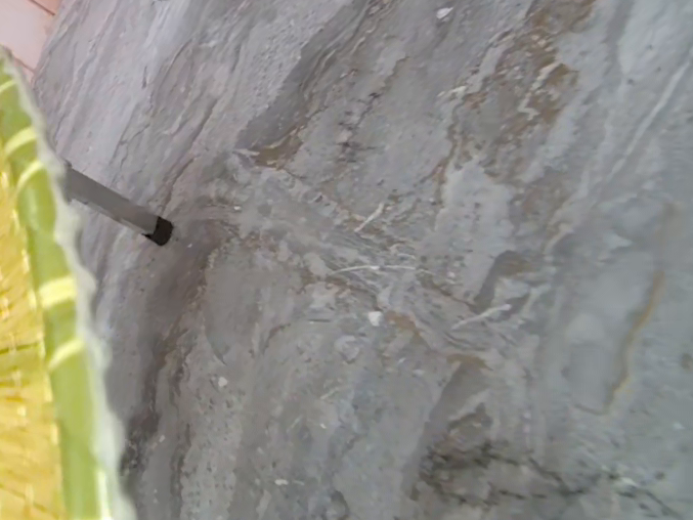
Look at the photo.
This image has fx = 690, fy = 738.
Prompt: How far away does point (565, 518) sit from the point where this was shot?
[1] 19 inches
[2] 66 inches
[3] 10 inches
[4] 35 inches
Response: [3]

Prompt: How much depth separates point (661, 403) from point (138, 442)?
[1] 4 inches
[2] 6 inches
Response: [1]

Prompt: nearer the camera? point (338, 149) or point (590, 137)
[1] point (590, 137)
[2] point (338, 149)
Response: [1]

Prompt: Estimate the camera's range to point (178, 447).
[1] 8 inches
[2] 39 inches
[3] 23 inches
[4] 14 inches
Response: [4]

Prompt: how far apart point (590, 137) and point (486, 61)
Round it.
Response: 2 inches.

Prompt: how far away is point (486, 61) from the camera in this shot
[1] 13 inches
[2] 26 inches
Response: [1]

